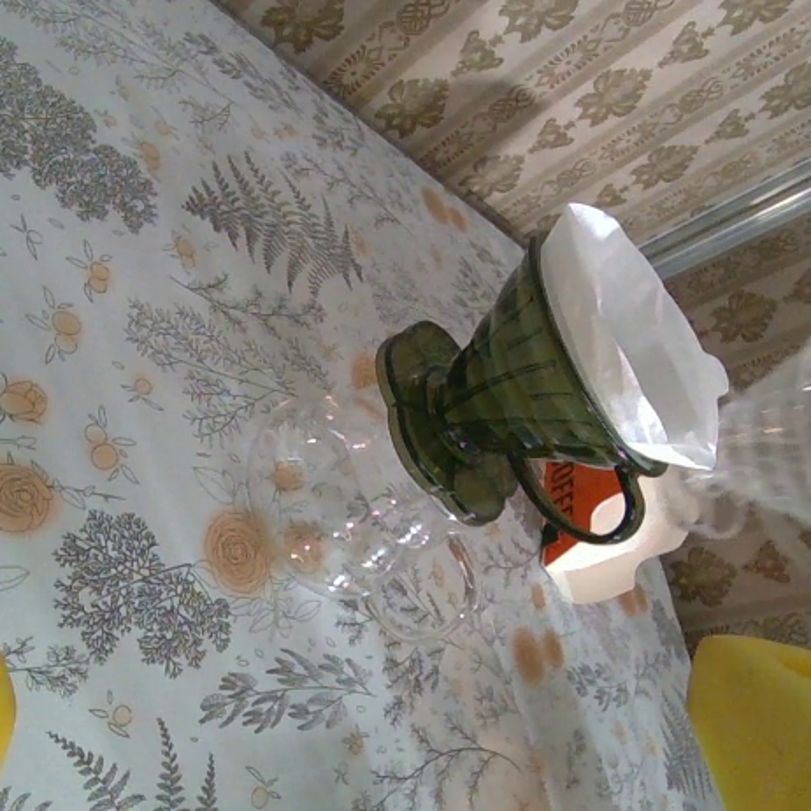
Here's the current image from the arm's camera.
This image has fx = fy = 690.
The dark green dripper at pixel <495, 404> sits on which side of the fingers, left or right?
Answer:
right
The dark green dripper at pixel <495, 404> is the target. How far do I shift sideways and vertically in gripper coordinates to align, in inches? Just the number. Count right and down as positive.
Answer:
[2.4, 1.5]
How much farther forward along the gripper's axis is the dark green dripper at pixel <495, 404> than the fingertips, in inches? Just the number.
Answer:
6.8
